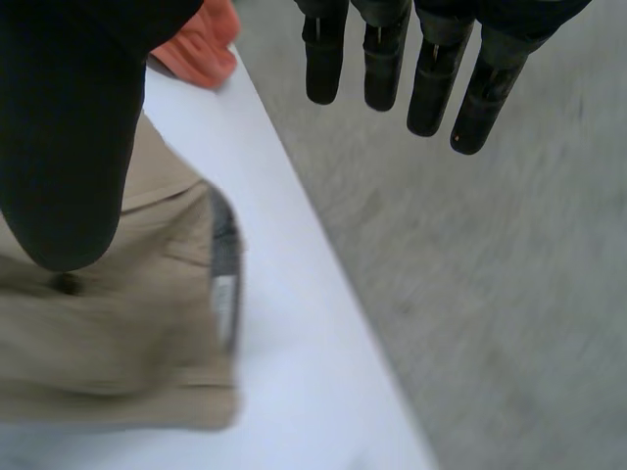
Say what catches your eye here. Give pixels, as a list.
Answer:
- waistband (98, 352)

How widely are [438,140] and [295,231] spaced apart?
0.274 m

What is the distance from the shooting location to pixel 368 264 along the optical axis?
66.4 centimetres

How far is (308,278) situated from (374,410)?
0.656 feet

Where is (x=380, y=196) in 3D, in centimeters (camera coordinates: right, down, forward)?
(12.1, -6.1, 66.5)

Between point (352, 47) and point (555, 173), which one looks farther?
point (352, 47)

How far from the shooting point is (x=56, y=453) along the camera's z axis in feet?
0.695

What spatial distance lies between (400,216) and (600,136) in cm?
29.2

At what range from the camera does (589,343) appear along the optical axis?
500mm

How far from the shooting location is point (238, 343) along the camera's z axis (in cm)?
37.1

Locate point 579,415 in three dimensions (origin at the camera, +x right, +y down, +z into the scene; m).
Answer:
(0.351, 0.240, 0.499)

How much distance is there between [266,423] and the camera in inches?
13.62

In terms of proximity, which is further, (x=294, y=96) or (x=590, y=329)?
(x=294, y=96)

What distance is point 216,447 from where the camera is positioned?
29.2 cm

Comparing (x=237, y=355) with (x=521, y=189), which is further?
(x=521, y=189)

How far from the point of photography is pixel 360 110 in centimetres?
69.9

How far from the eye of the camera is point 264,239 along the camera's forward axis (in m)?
0.512

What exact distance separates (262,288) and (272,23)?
631 millimetres
